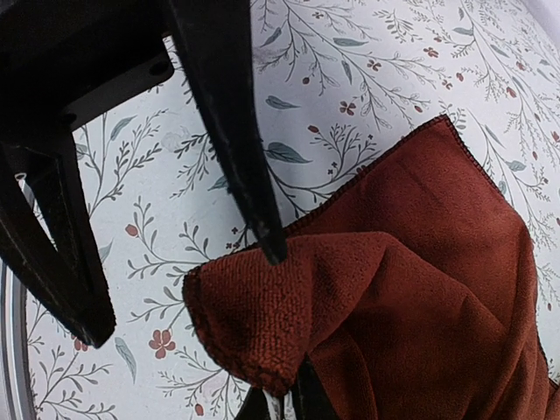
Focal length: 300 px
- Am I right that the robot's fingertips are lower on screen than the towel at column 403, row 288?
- Yes.
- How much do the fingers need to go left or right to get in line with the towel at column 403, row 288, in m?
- 0.067 metres right.
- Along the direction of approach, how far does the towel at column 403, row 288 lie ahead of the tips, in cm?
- 5.7 centimetres.
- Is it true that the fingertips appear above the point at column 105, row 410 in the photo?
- Yes.
